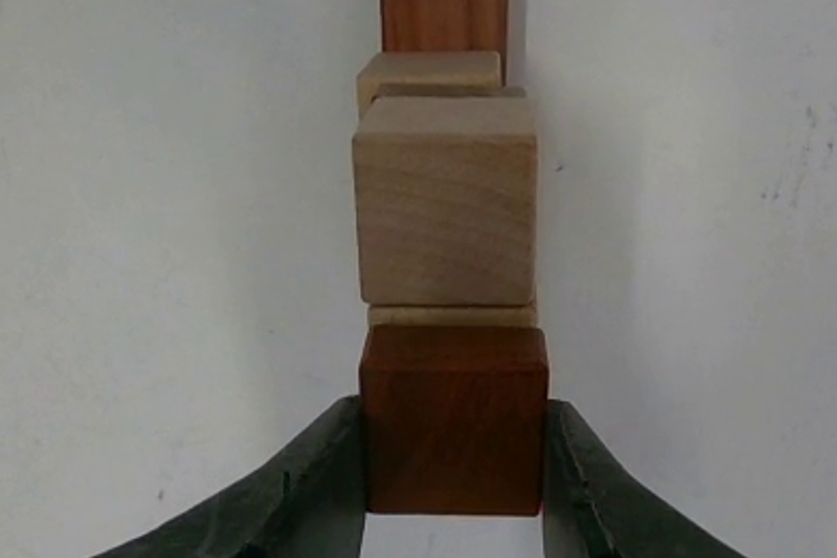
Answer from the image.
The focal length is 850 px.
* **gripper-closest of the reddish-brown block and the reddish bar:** the reddish-brown block
